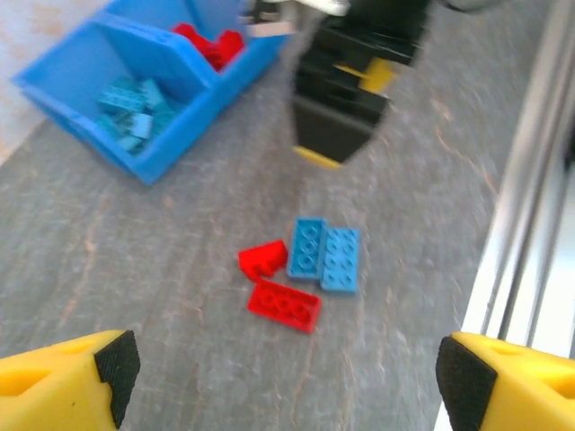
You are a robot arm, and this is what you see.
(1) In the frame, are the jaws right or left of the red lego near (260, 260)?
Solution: right
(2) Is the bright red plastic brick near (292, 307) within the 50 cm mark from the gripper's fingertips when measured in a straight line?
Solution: yes
